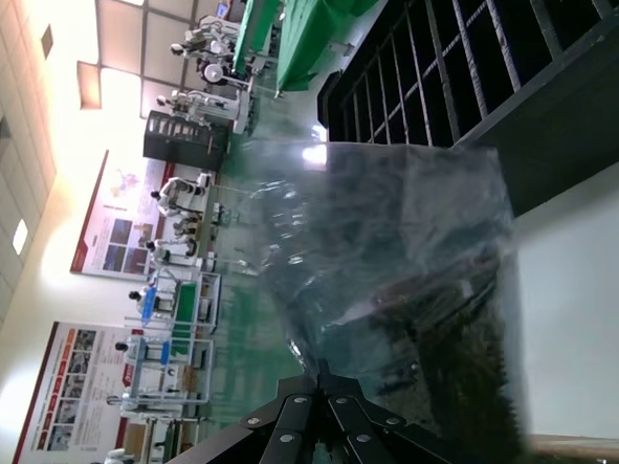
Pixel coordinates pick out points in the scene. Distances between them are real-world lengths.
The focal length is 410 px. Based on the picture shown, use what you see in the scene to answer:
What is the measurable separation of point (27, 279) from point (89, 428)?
2631 mm

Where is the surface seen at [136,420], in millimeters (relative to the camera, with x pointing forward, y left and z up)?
(6178, 2616, -2853)

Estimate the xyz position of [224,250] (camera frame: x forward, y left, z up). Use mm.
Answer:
(6839, 1414, -312)

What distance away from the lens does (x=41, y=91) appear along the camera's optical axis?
6.309m

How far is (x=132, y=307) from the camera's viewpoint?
7062mm

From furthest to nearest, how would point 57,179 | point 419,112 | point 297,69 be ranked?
point 57,179 > point 297,69 > point 419,112

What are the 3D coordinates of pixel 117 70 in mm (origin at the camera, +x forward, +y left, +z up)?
(7759, 3718, 3129)

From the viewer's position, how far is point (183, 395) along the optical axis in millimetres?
6135

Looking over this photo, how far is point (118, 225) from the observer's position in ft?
24.244

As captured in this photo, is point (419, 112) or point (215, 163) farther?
point (215, 163)

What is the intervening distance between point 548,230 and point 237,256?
5.603 meters

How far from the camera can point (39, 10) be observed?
584.0 centimetres

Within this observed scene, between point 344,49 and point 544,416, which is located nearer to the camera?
point 544,416

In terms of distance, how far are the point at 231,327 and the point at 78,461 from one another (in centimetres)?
341.9

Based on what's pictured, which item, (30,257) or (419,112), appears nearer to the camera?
(419,112)

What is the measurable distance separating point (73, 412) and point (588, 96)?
25.329ft

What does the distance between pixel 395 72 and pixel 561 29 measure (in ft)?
0.885

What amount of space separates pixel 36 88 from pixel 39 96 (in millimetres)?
185

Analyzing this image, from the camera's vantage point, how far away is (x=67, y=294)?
6.815m

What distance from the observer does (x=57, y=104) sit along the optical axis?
275.45 inches

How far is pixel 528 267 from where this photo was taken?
46.8 centimetres

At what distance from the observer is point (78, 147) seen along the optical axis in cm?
762.0

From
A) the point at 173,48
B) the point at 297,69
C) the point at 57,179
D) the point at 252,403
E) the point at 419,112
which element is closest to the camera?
the point at 419,112
